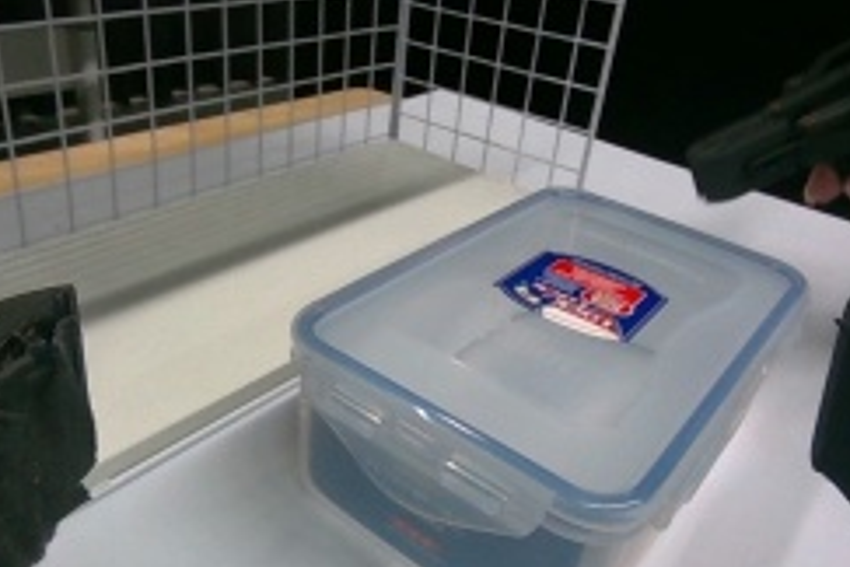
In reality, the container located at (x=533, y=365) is 12.3 cm wide.
